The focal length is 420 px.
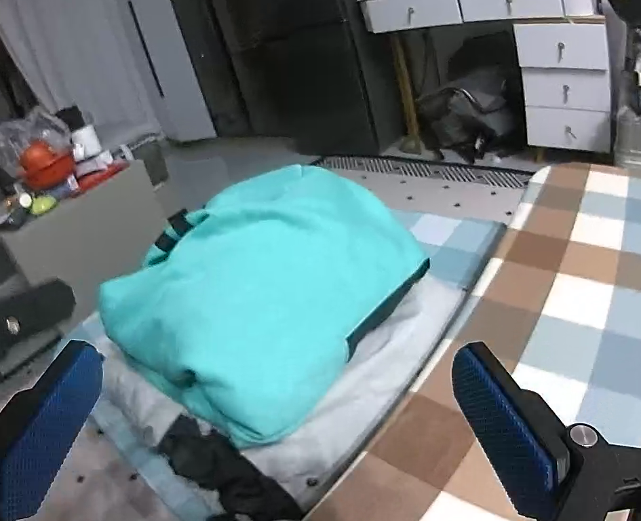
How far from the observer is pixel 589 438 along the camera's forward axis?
0.235ft

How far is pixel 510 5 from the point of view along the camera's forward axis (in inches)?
41.12

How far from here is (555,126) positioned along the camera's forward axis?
3.944ft

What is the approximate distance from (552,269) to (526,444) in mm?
364

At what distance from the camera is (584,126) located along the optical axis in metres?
1.128

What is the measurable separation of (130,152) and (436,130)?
119.4 centimetres

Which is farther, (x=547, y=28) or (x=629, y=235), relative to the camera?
(x=547, y=28)

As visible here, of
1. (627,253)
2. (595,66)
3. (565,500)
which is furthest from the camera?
(595,66)

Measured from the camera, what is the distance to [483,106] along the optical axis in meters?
1.365

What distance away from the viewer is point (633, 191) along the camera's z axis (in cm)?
43.0

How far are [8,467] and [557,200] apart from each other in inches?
22.01

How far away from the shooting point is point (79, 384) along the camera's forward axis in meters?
0.093

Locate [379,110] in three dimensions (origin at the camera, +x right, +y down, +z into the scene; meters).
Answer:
(0.252, -0.611, 1.632)

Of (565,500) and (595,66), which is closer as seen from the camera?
(565,500)

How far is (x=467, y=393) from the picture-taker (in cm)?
10.7

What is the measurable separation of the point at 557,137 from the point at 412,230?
0.952 meters

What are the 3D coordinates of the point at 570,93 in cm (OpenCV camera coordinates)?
(82.6, -50.7, 109.4)
